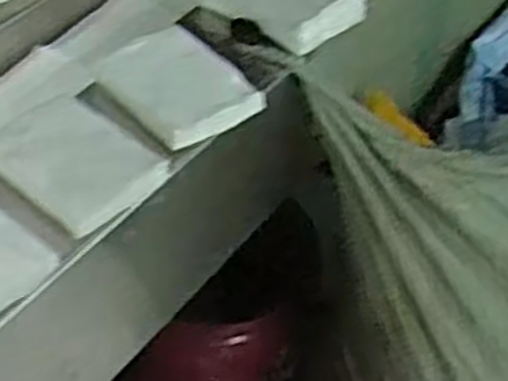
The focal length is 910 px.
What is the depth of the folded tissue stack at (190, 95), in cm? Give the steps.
Edge pixels: (133, 41), (228, 130)
True size ≈ 8.7 cm
Size in the image = √((228 - 133)² + (130 - 41)²) = 130 px
Distance from the camera = focal length × true size / size in the image = 910 × 8.7 / 130 = 60.9 cm
